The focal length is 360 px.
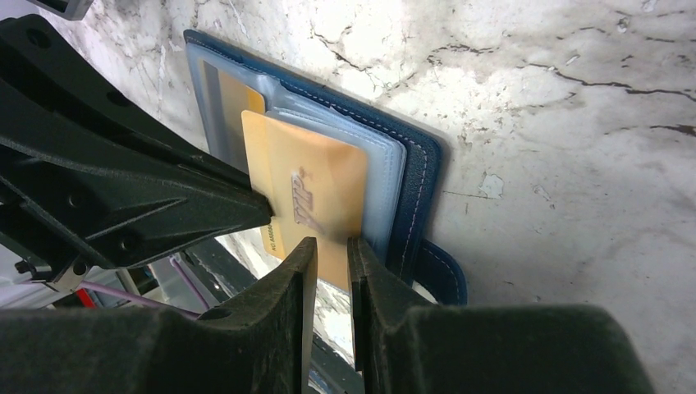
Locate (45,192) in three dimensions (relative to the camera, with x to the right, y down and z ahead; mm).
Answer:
(-121, -3, 140)

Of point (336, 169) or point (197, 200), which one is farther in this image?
point (197, 200)

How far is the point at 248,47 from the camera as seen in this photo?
0.160 m

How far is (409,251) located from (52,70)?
0.155m

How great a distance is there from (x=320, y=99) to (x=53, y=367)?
0.371 ft

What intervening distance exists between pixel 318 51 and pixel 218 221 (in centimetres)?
8.6

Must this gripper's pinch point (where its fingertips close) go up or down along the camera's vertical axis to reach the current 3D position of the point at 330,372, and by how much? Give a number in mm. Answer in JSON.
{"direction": "down", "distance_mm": 110}

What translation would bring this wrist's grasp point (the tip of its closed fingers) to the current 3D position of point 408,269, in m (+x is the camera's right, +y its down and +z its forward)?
(0.028, 0.008, -0.015)

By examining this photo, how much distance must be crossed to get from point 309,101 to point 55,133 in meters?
0.095

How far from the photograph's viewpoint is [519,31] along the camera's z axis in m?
0.079

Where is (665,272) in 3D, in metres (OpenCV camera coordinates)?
(0.070, 0.016, 0.078)

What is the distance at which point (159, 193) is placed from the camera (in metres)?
0.151

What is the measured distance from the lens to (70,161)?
0.129 metres

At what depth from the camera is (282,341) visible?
0.070m

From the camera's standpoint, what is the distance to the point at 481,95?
0.091 m

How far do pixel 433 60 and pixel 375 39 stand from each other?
0.85 inches

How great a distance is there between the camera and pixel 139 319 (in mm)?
33

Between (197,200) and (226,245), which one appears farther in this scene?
(226,245)

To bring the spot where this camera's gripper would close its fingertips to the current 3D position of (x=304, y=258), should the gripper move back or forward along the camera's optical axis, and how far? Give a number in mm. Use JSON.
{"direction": "back", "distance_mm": 35}

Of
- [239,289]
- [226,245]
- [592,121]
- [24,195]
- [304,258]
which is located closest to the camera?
[592,121]

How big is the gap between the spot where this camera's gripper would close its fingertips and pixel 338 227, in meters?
0.007

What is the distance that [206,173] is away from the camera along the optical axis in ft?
0.511

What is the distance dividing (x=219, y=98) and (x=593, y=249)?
0.168 meters

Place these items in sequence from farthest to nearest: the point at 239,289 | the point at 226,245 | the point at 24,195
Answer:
the point at 239,289 > the point at 226,245 > the point at 24,195

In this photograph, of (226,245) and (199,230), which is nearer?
(199,230)

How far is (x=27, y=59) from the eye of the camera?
132 mm

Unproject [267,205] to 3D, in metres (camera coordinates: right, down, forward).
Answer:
(-0.038, 0.003, 0.161)
